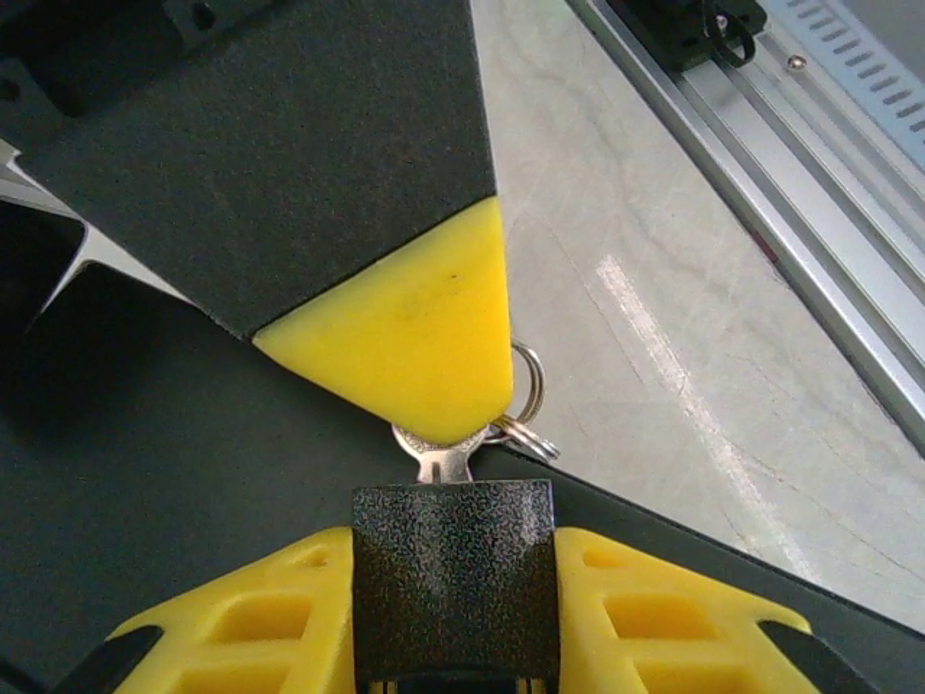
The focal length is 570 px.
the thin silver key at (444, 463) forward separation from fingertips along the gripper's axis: 0.012 m
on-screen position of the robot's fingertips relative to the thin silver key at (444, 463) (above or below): below
